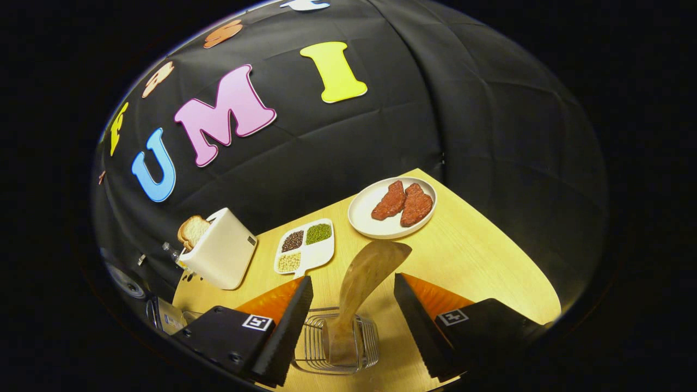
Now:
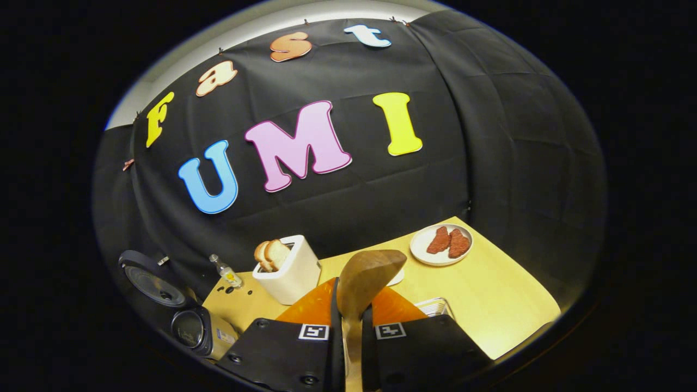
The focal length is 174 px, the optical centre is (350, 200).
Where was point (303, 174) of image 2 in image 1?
[227, 141]
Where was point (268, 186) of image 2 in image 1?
[198, 161]
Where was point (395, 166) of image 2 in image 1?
[333, 115]
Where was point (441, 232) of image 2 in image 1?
[395, 188]
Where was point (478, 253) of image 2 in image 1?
[444, 219]
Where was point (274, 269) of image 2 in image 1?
[192, 248]
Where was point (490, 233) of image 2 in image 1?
[469, 193]
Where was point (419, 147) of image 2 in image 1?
[363, 91]
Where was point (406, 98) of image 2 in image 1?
[342, 45]
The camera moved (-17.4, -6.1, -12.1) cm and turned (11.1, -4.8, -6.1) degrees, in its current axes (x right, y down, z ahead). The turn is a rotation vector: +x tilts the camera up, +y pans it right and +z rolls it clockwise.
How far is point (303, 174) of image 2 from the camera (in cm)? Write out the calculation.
Same point in image 1: (227, 141)
Lens distortion: too large to triangulate
Depth by eye: about 64.3 cm
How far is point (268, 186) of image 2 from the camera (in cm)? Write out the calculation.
Same point in image 1: (198, 161)
Lens distortion: too large to triangulate
Depth by eye: about 63.2 cm
